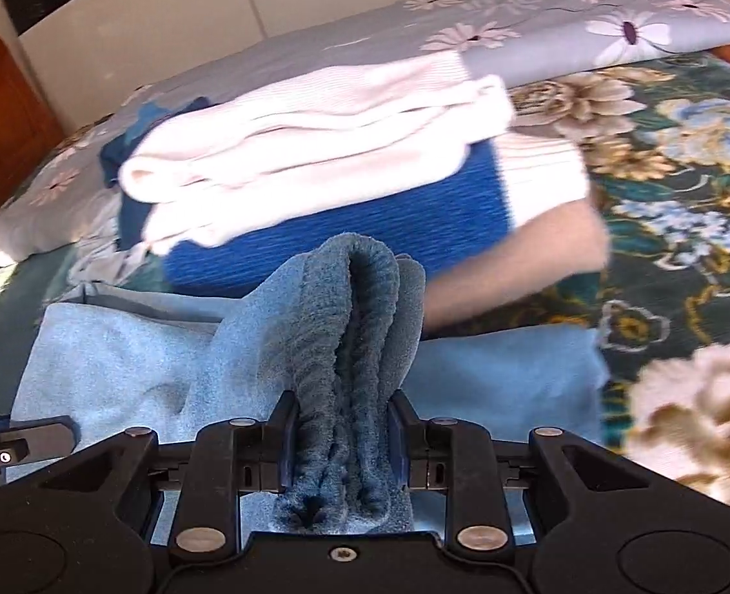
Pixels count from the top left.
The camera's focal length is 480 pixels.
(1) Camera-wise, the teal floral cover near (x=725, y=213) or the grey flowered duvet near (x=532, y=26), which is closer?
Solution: teal floral cover
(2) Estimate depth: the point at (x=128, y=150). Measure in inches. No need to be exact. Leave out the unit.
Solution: 30
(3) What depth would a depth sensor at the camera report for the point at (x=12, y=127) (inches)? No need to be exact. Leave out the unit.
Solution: 54
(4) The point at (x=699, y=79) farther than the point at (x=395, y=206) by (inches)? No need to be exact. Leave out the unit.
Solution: 9
